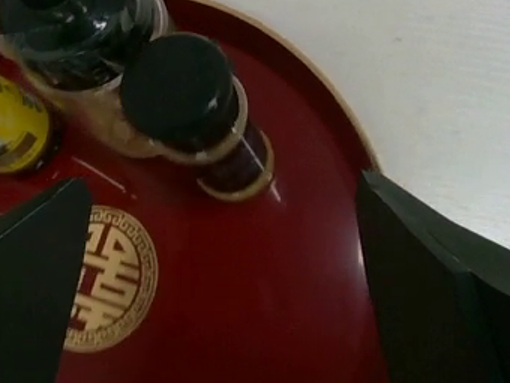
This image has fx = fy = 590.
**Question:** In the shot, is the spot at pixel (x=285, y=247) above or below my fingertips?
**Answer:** below

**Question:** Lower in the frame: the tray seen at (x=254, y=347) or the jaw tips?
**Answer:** the tray seen at (x=254, y=347)

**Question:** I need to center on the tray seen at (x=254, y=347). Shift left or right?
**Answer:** right

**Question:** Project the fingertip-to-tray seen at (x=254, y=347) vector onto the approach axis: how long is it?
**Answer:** 0.4 inches

